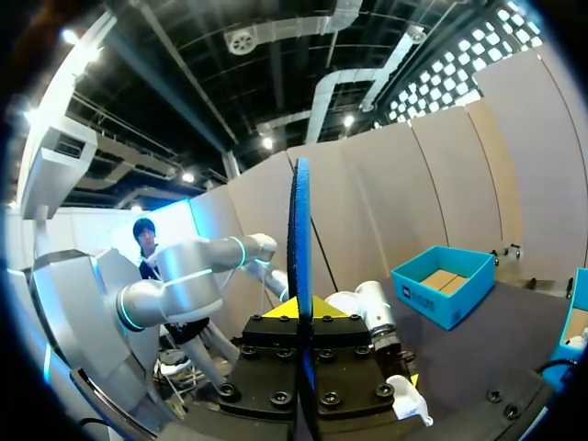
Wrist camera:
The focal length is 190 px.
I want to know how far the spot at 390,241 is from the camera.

193.4 cm.

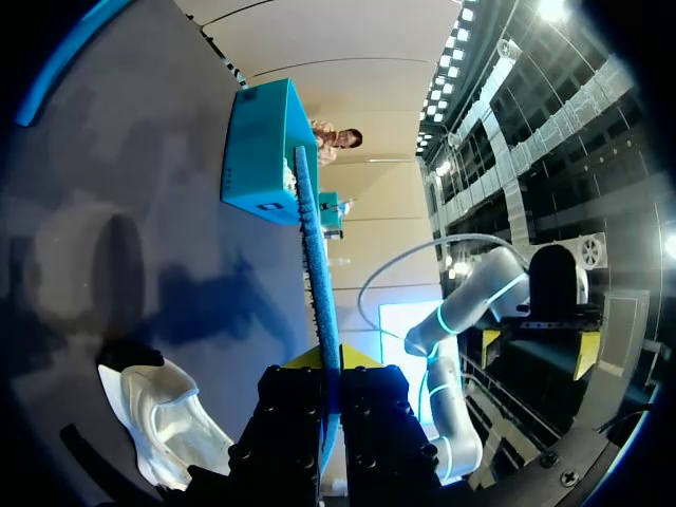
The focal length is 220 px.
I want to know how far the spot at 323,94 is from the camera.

176.0 cm.

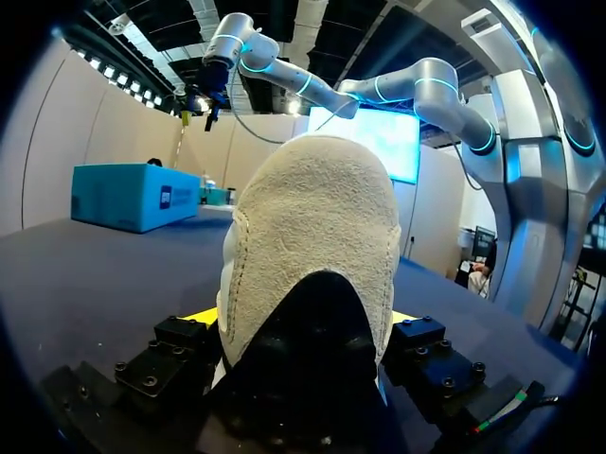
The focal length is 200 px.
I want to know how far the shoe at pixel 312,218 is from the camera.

7.7 cm.

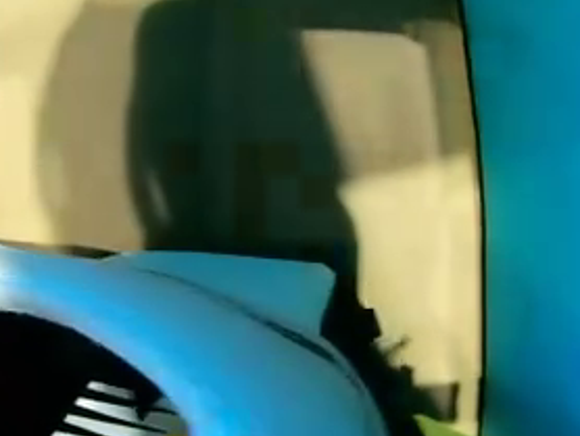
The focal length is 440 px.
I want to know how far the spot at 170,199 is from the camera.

14.7 cm.

